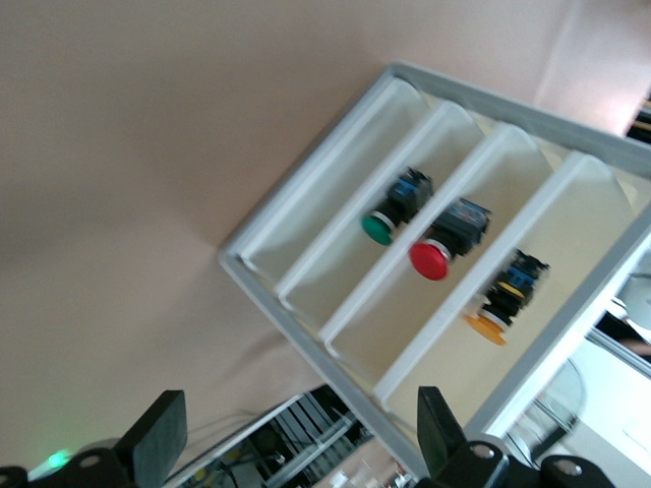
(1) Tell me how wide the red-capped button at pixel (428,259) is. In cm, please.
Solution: 3.5 cm
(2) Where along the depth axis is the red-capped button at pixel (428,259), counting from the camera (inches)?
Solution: 12.8 in
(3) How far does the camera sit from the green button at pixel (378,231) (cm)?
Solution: 38.1 cm
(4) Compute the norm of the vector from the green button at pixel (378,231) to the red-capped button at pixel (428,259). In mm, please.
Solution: 70 mm
